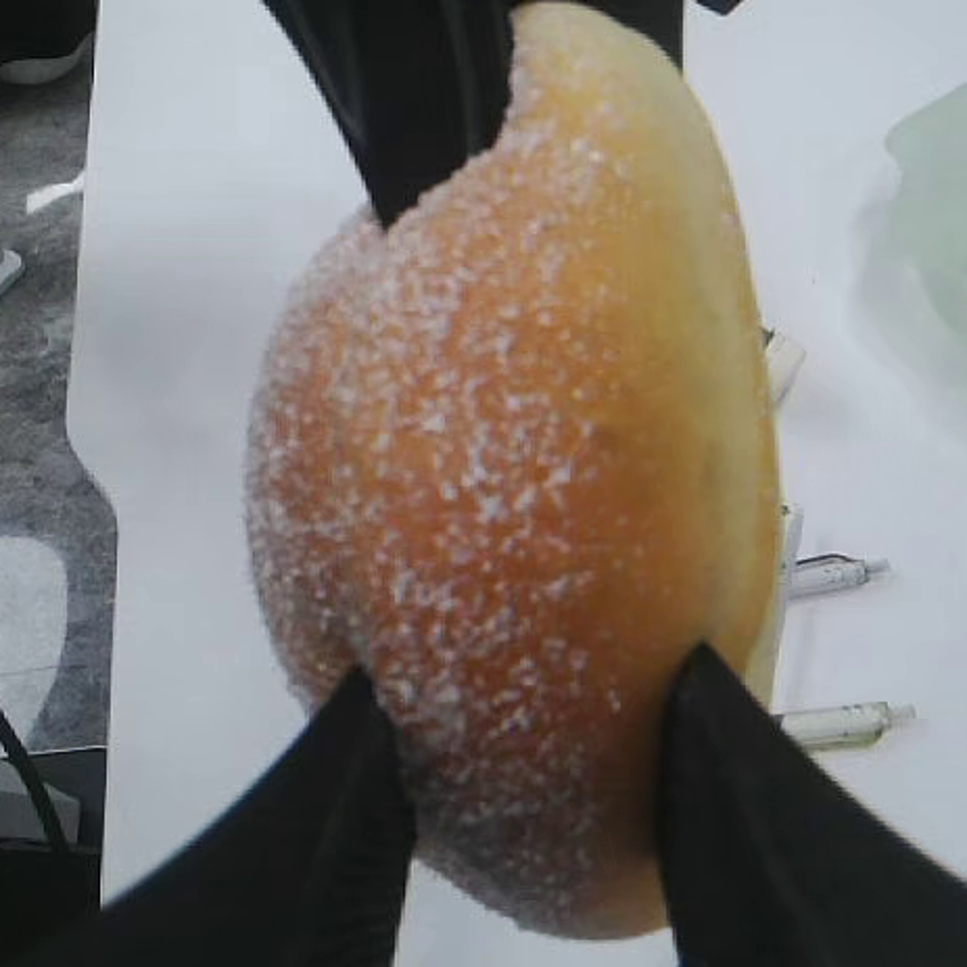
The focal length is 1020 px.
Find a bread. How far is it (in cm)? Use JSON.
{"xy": [516, 481], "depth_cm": 9.6}
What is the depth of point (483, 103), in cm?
10.7
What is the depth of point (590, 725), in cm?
10.2
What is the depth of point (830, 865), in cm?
7.5
